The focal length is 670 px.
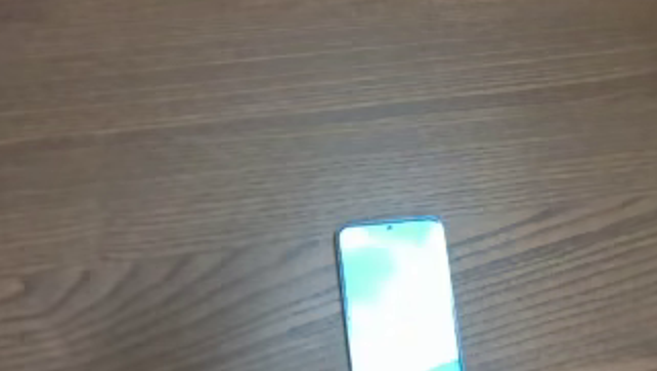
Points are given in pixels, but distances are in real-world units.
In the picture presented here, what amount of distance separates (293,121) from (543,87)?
19.5 cm

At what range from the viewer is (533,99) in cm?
50.9

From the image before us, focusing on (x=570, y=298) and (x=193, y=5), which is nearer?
(x=570, y=298)

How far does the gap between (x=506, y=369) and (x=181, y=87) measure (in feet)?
0.988

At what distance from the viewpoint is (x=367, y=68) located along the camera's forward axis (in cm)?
50.4

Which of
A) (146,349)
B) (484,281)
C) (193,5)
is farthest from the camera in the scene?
(193,5)

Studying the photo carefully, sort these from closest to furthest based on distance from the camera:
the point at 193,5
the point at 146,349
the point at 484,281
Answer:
the point at 146,349 → the point at 484,281 → the point at 193,5

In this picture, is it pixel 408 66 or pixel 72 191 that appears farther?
pixel 408 66

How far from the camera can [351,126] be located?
491 millimetres

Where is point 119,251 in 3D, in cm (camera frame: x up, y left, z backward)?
(-4.4, 13.4, -45.3)

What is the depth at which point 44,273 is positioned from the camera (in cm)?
44.6

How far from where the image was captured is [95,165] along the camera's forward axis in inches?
18.44

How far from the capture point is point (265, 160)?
1.567ft

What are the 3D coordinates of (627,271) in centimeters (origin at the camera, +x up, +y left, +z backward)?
(-6.4, -22.6, -47.6)

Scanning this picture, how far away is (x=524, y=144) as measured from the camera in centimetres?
49.8

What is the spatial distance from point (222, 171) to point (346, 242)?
0.099 meters

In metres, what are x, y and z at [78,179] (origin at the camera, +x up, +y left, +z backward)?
(0.002, 0.161, -0.465)

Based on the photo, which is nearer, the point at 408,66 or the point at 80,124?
the point at 80,124

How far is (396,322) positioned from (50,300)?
0.221 metres

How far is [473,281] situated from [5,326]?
0.305m

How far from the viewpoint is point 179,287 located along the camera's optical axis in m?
0.449

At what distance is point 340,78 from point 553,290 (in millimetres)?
219

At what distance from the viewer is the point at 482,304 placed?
0.460 m
